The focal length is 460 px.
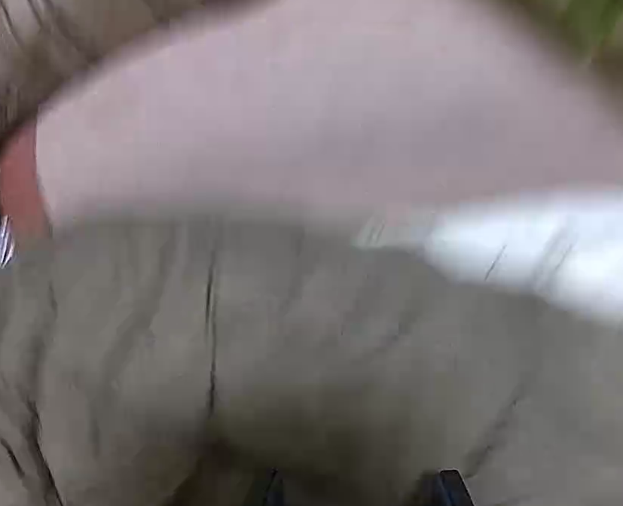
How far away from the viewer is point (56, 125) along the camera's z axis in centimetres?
33.4

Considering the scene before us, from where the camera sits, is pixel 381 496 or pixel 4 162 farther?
pixel 4 162

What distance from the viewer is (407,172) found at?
0.321m

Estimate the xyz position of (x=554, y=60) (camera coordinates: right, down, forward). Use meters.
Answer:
(0.177, -0.158, 0.299)

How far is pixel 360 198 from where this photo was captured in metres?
0.321

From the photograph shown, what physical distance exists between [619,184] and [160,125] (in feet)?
1.213

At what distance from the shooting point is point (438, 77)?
30.8 cm

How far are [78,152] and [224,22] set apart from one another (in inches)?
5.83

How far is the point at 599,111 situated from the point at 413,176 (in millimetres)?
167

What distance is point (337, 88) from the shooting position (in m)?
0.313

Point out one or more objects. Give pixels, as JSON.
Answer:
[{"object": "jacket", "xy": [288, 354]}]

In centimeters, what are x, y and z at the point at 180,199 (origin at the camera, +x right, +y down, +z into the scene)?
(-9.8, -4.3, 33.8)

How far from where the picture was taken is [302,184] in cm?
32.6

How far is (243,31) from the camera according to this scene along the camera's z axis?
316 mm

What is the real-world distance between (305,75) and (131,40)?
0.148m

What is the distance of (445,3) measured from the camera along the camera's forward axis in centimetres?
30.4

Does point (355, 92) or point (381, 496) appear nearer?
point (381, 496)
